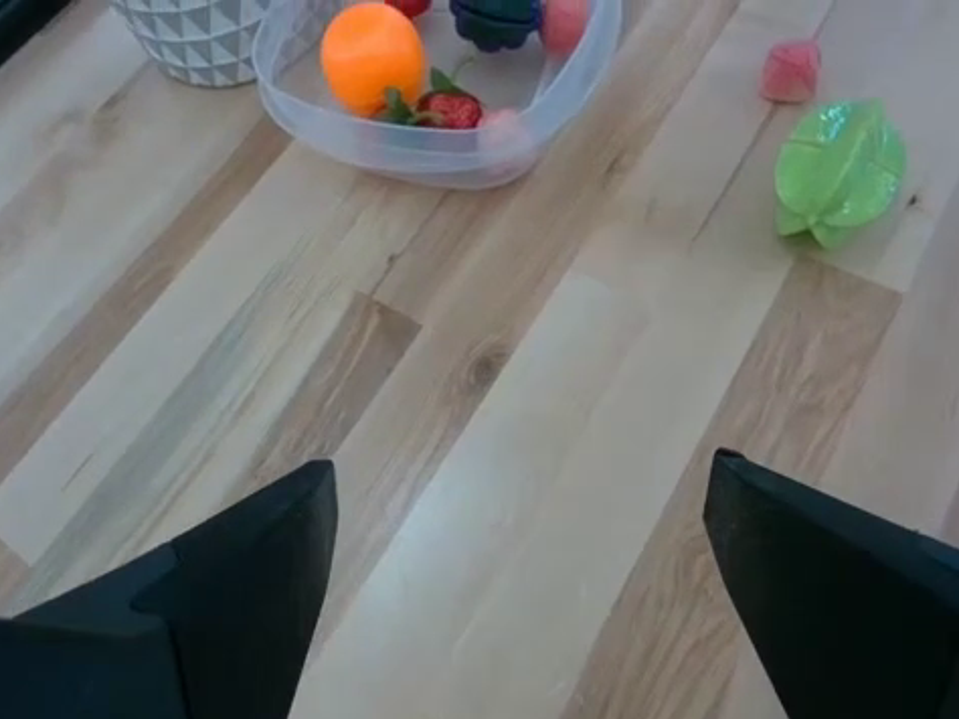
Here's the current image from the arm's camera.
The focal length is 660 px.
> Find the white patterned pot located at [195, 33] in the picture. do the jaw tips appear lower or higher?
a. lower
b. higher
a
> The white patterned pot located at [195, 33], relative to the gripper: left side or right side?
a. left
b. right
a
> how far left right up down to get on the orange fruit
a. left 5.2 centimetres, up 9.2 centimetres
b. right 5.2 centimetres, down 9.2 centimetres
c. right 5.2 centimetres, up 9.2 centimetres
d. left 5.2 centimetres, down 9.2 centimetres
a
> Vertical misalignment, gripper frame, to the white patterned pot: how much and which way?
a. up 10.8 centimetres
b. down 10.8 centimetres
a
